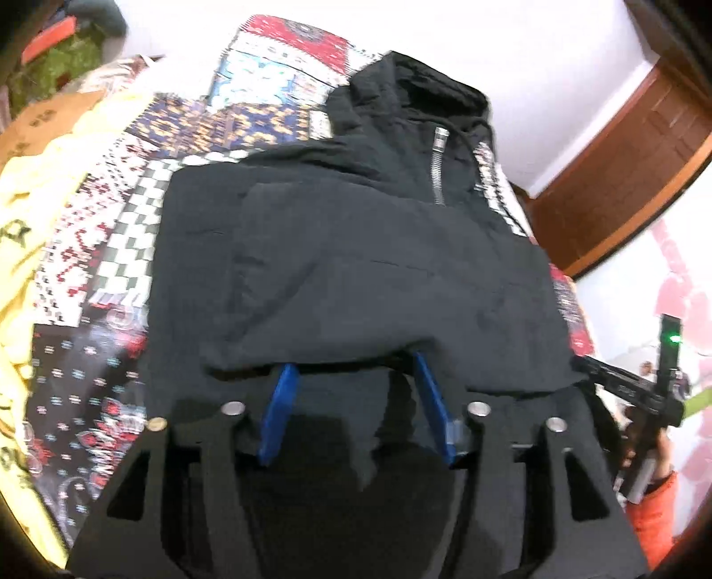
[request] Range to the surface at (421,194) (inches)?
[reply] 10.1 inches
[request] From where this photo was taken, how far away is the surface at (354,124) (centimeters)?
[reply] 25.5 centimeters
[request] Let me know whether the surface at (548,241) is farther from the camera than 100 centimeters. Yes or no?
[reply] yes
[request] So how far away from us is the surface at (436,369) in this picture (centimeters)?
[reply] 9.9 centimeters
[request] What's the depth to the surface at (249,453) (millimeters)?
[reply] 62 millimeters
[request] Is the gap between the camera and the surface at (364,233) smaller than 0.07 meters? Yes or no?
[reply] no
